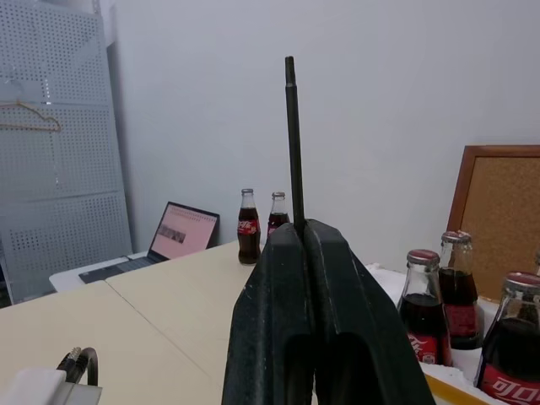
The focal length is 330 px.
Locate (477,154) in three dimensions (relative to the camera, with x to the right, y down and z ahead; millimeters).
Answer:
(350, -77, 538)

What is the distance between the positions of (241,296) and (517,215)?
58.4cm

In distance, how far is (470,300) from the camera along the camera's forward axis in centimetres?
38.0

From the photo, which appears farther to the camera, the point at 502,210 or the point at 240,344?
the point at 502,210

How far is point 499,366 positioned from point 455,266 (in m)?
0.122

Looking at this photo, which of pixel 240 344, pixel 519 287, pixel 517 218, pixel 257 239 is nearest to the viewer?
pixel 240 344

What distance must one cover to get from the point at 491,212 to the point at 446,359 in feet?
1.002

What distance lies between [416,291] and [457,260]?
0.317ft

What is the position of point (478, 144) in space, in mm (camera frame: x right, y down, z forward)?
(375, -99, 573)

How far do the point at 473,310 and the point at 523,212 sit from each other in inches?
8.58

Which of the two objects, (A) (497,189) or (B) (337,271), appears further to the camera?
(A) (497,189)

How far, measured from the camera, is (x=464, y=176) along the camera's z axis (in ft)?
1.812

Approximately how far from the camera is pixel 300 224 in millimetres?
96

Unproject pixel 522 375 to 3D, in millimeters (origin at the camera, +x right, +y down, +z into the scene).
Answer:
(224, 150, 284)

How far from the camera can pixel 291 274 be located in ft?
0.227

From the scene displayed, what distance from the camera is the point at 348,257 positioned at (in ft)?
0.241

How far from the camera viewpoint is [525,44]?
50.0 cm

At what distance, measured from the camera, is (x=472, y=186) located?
54.4 cm

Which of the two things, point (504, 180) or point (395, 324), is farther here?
point (504, 180)

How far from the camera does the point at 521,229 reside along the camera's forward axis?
0.498m

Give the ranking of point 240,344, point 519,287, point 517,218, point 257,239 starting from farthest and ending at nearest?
1. point 257,239
2. point 517,218
3. point 519,287
4. point 240,344

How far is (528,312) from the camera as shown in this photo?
0.286 meters

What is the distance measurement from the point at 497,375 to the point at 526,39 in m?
0.490
